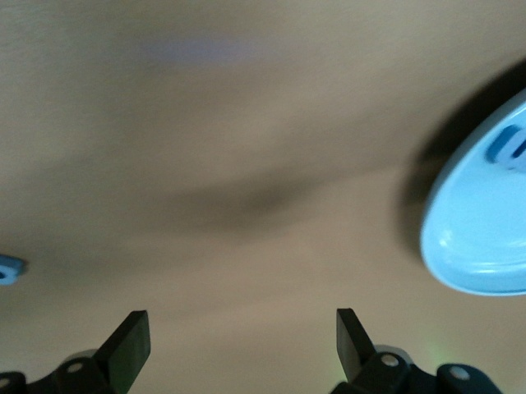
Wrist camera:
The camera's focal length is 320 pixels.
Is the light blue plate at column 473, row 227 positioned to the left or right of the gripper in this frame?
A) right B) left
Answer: A)
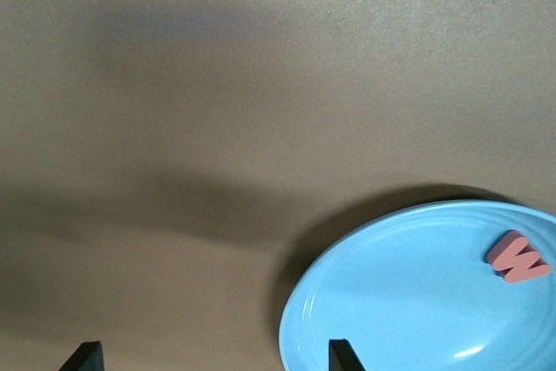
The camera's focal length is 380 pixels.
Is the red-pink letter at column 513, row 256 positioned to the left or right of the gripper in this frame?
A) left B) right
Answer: B)
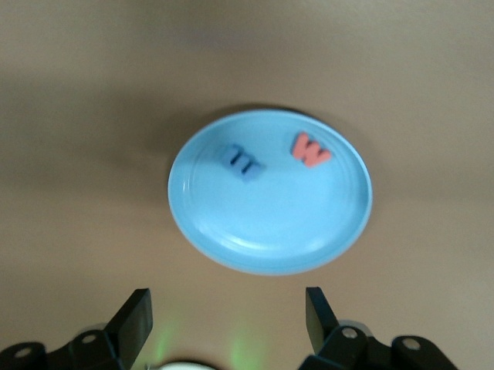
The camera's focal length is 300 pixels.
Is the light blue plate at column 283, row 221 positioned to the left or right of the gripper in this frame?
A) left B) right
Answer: B)
